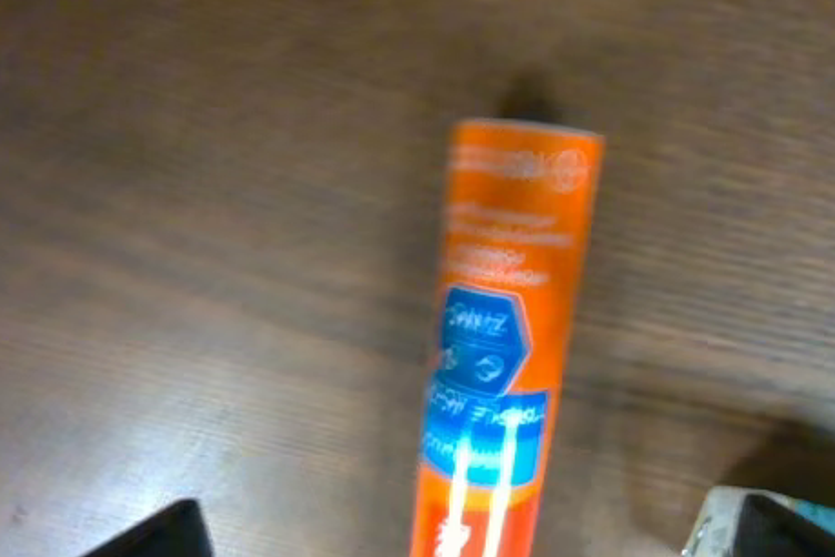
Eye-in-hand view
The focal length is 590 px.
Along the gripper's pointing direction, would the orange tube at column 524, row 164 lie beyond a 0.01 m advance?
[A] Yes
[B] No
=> A
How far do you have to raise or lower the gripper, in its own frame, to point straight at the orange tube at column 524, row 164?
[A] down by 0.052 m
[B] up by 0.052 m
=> B
